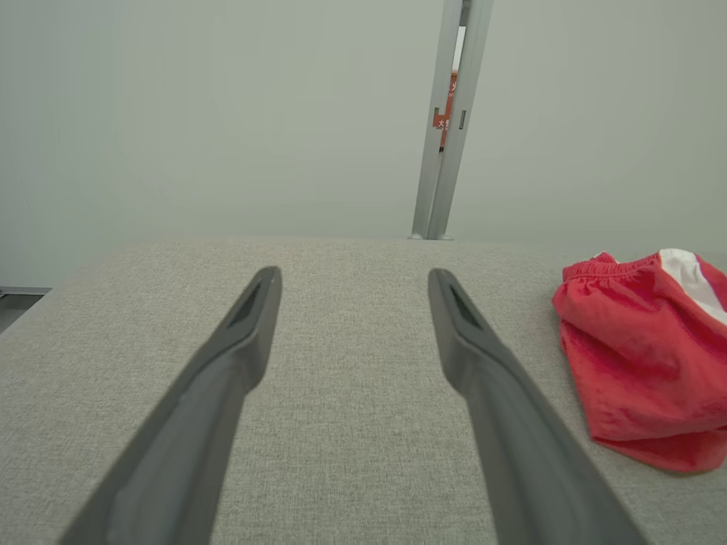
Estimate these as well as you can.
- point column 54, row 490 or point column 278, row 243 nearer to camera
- Point column 54, row 490.
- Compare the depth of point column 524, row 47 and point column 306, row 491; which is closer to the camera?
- Point column 306, row 491.
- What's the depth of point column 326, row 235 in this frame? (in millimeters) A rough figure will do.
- 808 mm.
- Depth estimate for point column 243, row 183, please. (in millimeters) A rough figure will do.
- 735 mm.
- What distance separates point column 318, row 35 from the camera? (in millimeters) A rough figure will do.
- 616 mm.
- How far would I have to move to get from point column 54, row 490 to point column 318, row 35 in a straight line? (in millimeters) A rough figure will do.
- 688 mm.
